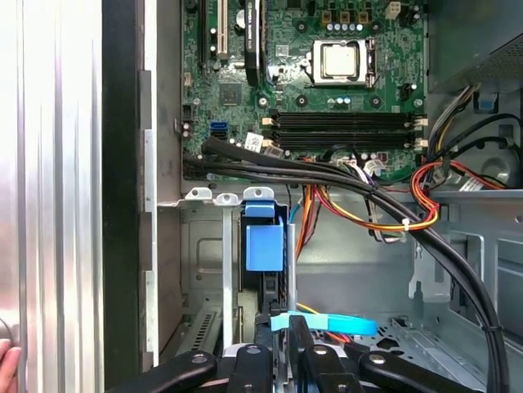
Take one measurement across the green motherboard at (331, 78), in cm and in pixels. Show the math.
Real size ≈ 24.2 cm
Edge pixels: (183, 78), (423, 78)
Size in the image = 423 - 183 = 240 px
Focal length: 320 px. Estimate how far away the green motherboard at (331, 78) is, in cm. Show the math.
Distance from the camera = focal length * real size / size in the image = 320 * 24.2 / 240 = 32.3 cm
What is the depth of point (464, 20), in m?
0.28
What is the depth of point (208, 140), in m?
0.27
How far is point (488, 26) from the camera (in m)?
0.25
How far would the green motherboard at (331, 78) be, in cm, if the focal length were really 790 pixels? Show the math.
Distance from the camera = focal length * real size / size in the image = 790 * 24.2 / 240 = 79.7 cm
